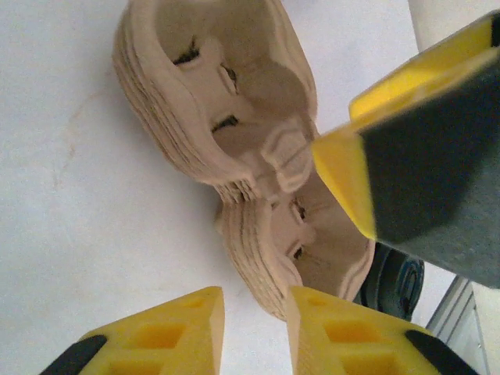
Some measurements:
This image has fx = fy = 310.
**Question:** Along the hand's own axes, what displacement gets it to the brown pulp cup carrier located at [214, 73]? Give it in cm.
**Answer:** 2.6 left, 5.2 up, 14.0 forward

